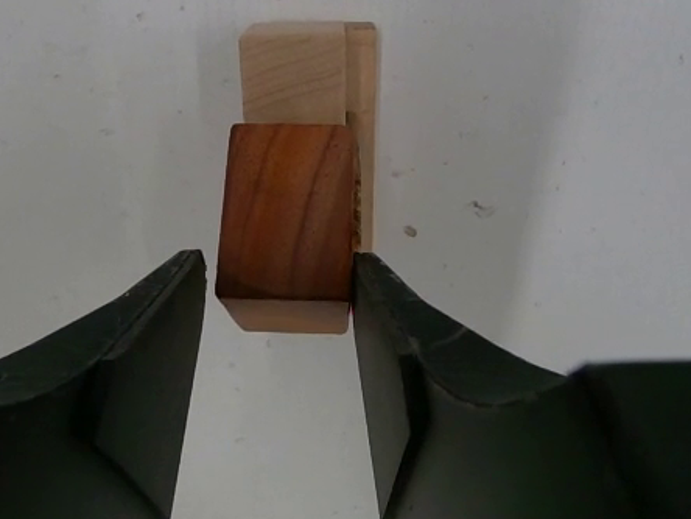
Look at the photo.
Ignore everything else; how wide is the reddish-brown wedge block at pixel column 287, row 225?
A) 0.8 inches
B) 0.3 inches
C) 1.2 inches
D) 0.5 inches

C

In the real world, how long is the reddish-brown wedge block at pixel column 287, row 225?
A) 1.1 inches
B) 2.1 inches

B

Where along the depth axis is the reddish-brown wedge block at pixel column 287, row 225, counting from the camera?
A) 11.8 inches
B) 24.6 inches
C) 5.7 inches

C

